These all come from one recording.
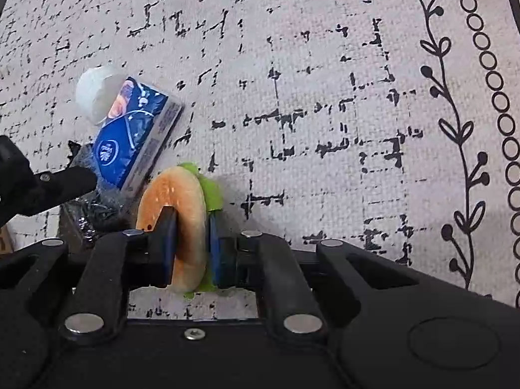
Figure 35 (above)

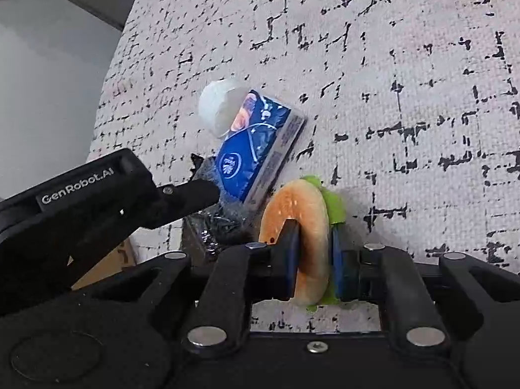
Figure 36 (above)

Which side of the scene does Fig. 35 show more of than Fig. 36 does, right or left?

right

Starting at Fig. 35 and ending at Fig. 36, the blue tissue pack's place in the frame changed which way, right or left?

right

